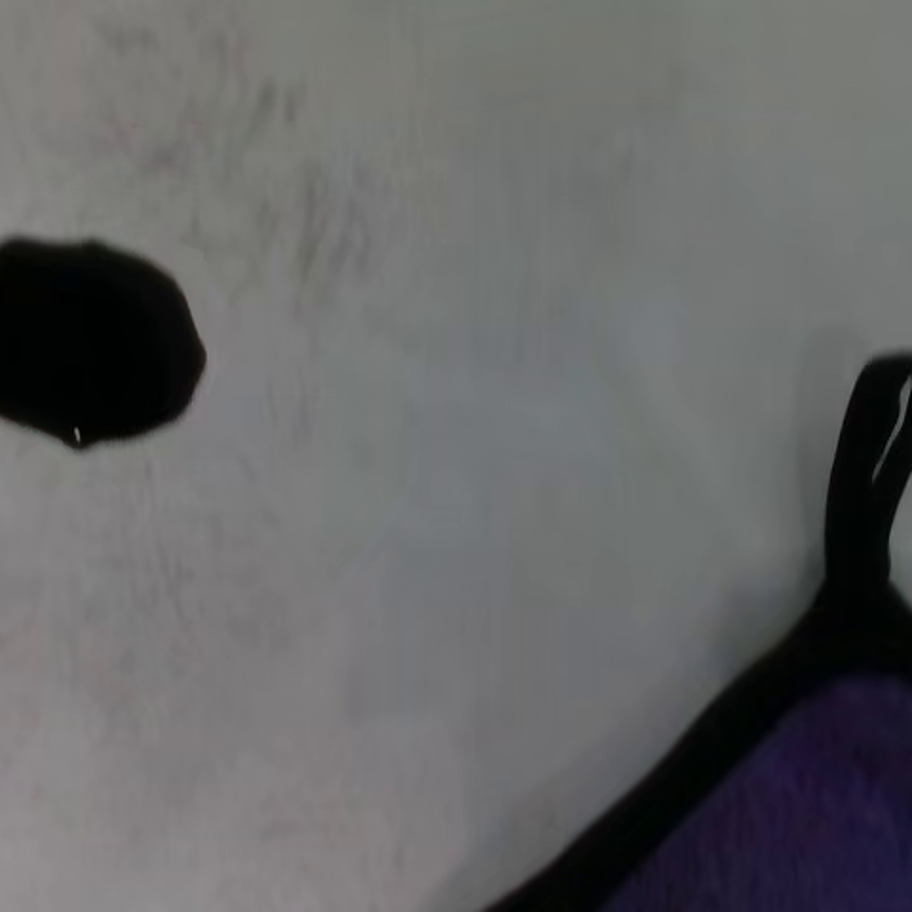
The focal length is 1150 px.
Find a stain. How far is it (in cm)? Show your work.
Position in the image: (82, 365)
Opposite edges: (42, 433), (120, 249)
Size in pixels = √((120 − 42)² + (433 − 249)²) = 200 px
Real size ≈ 3.7 cm
Depth = focal length × real size / size in pixels = 1150 × 3.7 / 200 = 21.3 cm
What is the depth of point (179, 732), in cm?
19.5
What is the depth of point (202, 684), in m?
0.20
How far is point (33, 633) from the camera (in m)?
0.20
